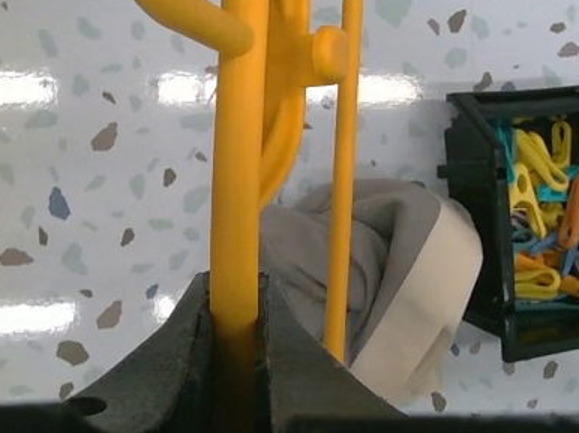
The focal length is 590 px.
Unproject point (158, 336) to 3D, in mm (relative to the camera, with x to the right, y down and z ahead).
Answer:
(-23, 21, 103)

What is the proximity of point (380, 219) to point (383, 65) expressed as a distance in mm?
121

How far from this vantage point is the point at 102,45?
1.232 feet

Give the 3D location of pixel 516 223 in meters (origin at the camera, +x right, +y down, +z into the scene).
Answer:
(0.173, 0.005, 0.448)

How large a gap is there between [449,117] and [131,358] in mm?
392

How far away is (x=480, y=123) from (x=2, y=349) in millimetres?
346

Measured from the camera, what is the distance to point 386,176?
43.4cm

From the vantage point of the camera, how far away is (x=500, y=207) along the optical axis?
1.223ft

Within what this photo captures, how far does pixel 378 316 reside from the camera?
1.280 feet

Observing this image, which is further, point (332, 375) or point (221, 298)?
point (221, 298)

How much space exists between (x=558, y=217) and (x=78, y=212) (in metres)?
0.35

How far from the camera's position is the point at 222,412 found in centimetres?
10.9

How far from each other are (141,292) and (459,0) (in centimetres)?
31.7

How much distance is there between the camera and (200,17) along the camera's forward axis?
8.8 centimetres

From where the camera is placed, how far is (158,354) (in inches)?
3.72

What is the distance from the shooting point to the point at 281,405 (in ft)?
0.24

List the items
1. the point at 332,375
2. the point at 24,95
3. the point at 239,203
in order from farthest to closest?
the point at 24,95, the point at 239,203, the point at 332,375

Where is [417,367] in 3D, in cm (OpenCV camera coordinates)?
(8.4, 9.9, 39.1)

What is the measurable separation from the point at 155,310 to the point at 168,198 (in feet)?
0.25

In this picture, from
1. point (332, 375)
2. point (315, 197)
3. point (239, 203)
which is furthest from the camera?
point (315, 197)

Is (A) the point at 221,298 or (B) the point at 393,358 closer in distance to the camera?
(A) the point at 221,298

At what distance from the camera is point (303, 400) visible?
0.248ft

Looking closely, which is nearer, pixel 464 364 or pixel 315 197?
pixel 315 197
